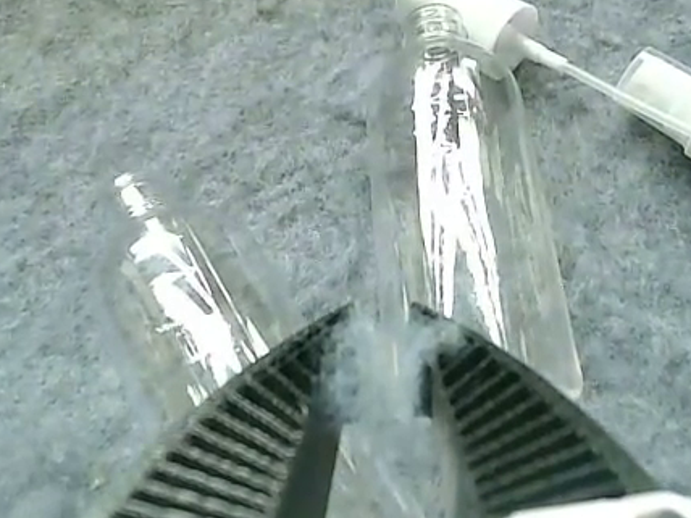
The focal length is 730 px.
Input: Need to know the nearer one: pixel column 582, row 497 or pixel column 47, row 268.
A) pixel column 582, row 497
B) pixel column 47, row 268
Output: A
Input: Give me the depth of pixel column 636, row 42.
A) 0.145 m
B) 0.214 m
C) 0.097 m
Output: B
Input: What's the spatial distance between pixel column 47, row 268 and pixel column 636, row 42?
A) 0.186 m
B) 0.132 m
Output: A
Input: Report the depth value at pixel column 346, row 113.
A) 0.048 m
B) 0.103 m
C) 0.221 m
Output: C
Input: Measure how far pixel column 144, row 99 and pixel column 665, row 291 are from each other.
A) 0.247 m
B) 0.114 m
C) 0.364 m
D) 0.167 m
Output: D
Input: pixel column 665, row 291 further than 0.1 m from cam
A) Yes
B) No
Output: A
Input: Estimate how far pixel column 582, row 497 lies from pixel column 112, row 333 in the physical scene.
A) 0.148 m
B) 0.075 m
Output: A
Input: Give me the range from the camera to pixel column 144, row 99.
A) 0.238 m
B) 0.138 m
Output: A
